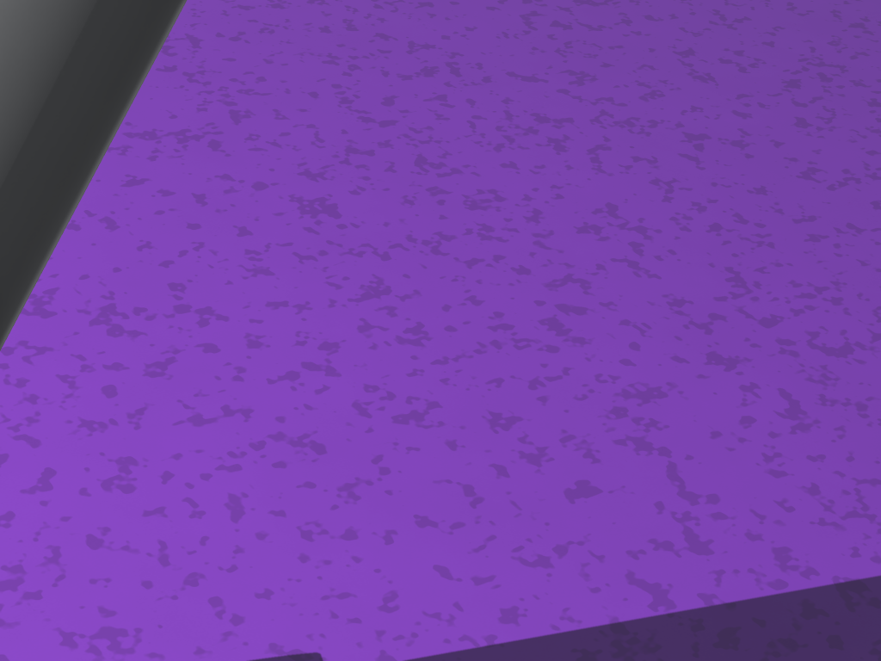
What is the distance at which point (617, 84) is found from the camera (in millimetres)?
1065

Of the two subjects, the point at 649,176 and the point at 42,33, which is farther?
the point at 649,176

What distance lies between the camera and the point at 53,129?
1.494ft

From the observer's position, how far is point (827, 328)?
0.87 m

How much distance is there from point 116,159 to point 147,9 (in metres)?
0.50

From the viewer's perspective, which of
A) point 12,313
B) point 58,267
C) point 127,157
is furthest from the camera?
point 127,157

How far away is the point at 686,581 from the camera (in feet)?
2.33

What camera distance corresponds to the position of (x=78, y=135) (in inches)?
18.10

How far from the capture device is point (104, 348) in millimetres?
806

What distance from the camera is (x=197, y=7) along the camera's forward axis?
1.10 metres

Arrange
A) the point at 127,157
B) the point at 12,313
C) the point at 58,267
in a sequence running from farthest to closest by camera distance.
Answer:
1. the point at 127,157
2. the point at 58,267
3. the point at 12,313

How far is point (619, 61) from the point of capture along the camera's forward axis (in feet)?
3.58

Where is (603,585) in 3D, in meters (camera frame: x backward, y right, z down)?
(-0.706, 0.057, 0.090)

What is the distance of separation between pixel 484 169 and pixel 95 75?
526 mm

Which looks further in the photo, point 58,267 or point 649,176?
point 649,176

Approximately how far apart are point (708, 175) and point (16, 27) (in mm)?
586

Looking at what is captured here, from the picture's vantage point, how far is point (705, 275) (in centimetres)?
89.9

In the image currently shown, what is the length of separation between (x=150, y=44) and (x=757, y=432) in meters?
0.40

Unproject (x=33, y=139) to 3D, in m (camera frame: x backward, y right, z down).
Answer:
(-0.455, -0.092, -0.043)

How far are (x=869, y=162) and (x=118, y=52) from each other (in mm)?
632

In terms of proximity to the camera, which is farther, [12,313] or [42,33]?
[12,313]

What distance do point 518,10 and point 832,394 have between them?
394 millimetres

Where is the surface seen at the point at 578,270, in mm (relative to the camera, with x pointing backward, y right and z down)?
(-893, 61, -27)
